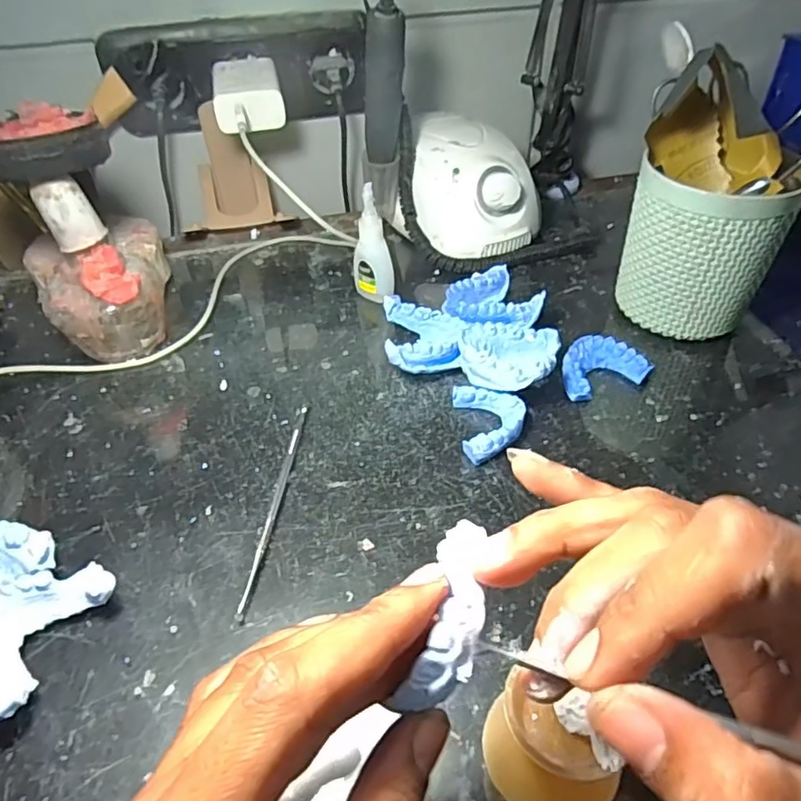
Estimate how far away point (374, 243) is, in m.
0.43
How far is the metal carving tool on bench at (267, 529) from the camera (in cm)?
32.7
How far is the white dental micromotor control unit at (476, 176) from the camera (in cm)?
51.3
